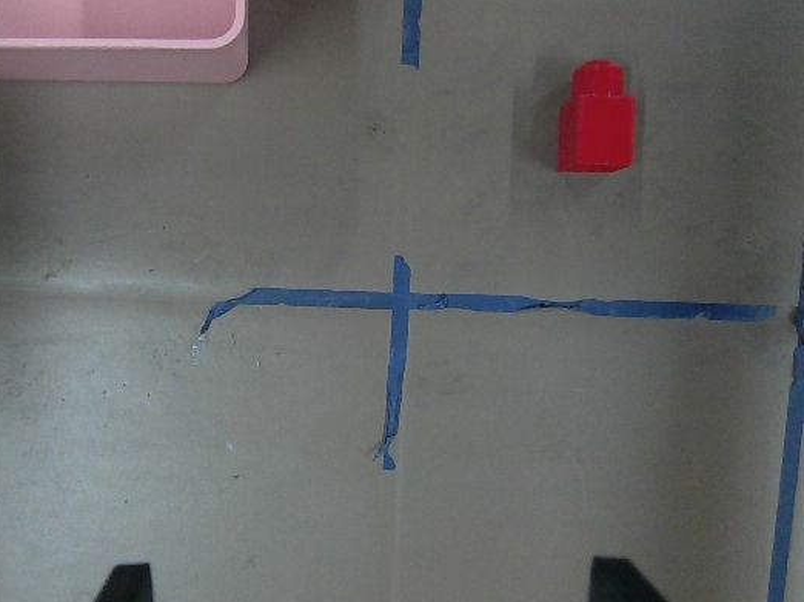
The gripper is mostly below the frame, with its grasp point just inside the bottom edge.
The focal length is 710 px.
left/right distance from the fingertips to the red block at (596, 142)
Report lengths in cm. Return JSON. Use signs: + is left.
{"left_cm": -13.8}

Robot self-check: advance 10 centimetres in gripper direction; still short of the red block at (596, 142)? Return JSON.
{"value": true}

